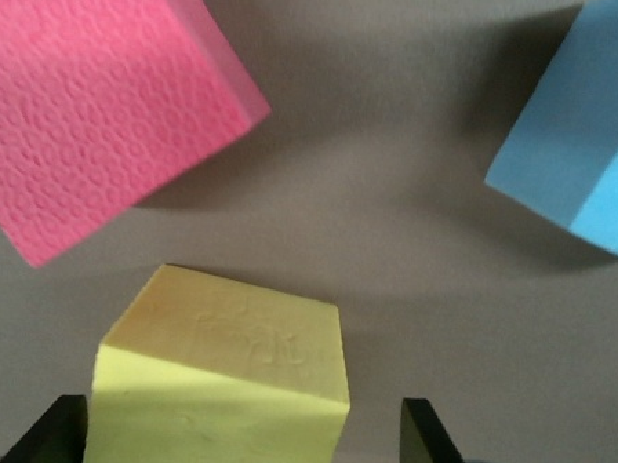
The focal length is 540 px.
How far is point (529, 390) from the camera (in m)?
0.19
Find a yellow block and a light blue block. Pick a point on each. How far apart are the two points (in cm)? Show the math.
Yellow block: at (220, 407), depth: about 12.8 cm
Light blue block: at (609, 150), depth: about 11.1 cm
Gap across the image: about 10.2 cm
Depth gap = 12.8 - 11.1 = 1.7 cm
Total distance = sqrt(gap across the image^2 + depth gap^2) = sqrt(10.2^2 + 1.7^2) = 10.3 cm
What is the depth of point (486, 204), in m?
0.17
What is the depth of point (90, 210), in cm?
11.6
